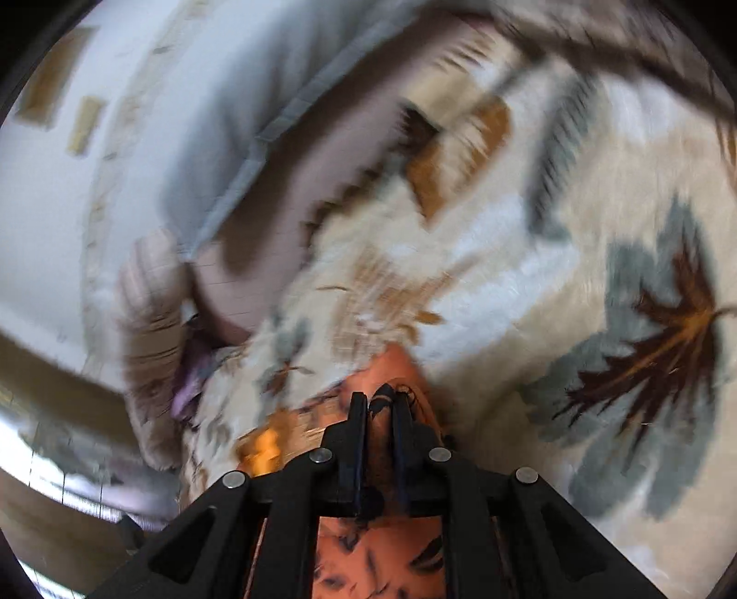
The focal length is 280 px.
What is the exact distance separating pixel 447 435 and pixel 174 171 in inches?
15.75

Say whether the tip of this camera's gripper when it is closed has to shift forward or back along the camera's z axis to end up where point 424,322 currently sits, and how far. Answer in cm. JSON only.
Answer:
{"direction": "forward", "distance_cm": 6.0}

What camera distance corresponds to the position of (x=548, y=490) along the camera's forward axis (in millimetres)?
56

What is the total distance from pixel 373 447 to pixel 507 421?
0.072m

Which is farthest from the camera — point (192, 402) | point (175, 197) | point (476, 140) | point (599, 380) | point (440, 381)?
point (192, 402)

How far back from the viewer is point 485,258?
0.545 feet

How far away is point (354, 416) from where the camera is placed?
0.332ft

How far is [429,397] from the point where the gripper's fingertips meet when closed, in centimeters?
4.9

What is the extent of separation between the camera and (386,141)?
0.282 m

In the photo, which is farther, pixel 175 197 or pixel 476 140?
pixel 175 197

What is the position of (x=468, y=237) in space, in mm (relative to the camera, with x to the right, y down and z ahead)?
(66, -61, 185)

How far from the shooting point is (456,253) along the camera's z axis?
18.9 centimetres

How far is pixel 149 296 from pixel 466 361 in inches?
17.96

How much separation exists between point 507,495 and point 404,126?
1.099ft

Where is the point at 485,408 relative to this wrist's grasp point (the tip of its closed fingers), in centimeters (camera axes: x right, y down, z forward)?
(5.8, 0.8, 0.7)

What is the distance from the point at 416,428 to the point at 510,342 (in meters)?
0.078

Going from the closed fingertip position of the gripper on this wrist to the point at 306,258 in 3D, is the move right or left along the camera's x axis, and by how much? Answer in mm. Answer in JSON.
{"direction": "left", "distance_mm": 92}

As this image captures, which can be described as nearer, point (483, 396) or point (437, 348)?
point (483, 396)

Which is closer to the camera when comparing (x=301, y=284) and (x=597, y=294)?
(x=597, y=294)

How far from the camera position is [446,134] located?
23.6cm

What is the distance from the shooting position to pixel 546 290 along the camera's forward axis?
12.9 cm

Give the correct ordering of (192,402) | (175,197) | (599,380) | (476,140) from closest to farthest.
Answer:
1. (599,380)
2. (476,140)
3. (175,197)
4. (192,402)

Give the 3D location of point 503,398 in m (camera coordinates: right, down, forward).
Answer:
(0.066, 0.038, 0.131)

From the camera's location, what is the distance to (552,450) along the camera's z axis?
0.102 metres

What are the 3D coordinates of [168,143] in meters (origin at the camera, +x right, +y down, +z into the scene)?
(-0.261, -0.231, 0.232)

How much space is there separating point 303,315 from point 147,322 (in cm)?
28.8

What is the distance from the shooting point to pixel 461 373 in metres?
0.155
